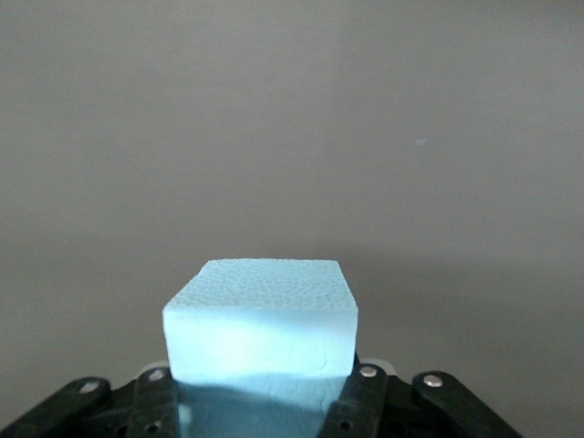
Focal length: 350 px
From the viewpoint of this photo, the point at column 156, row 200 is 51.9 cm away.
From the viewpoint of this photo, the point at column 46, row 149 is 50.4 cm away.
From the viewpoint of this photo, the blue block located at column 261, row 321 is 11.8 cm away.
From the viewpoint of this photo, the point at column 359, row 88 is 47.6 cm away.
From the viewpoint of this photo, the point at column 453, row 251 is 52.8 cm away.
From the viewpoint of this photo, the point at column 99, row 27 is 46.4 cm away.
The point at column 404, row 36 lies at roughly 45.9 cm from the camera.
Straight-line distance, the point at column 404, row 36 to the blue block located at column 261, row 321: 46.6 cm.
